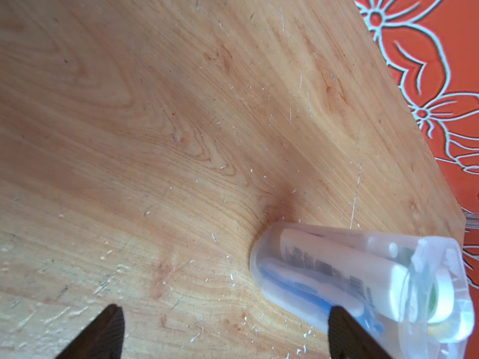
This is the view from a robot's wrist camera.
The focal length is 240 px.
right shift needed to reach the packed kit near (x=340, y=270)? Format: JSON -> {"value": true}
